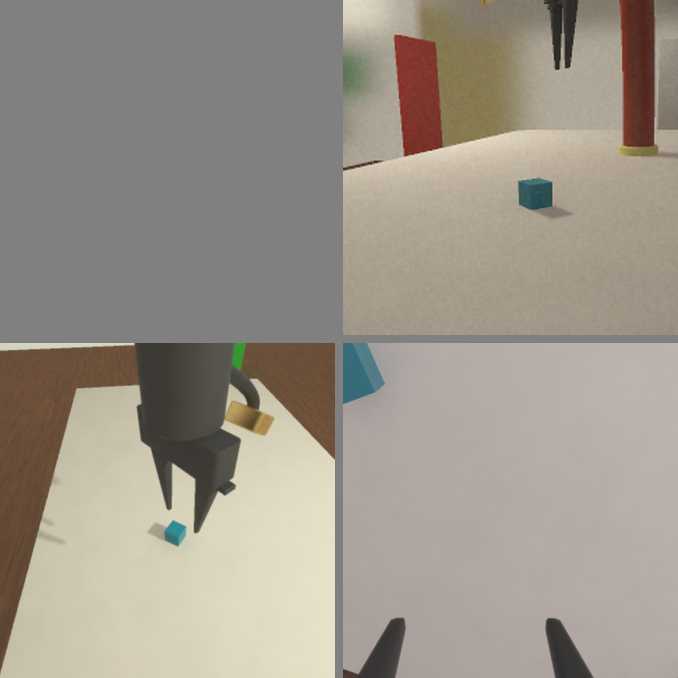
Query: Please tell me the depth of the block near (344, 373) as seen from the camera.
A: 142 millimetres
B: 216 millimetres
Result: B
Query: What's the length of the vector from the block near (344, 373) to the point at (625, 491)?
A: 114 millimetres
B: 231 millimetres
Result: B
Query: Is the point at (509, 381) at less than 150 millimetres from the camera?
A: No
B: Yes
Result: A
Query: In this image, which is closer: the point at (650, 386) or the point at (376, 557)?
A: the point at (376, 557)
B: the point at (650, 386)
Result: B
Query: camera to the point at (607, 378) distance pls
A: 268 millimetres
B: 161 millimetres
Result: A
Query: What's the depth of the point at (625, 491) in this frame?
A: 552 millimetres
B: 314 millimetres
Result: B
Query: Could you estimate how far the point at (397, 362) is from the camera?
A: 431 millimetres
B: 753 millimetres
C: 246 millimetres
Result: C
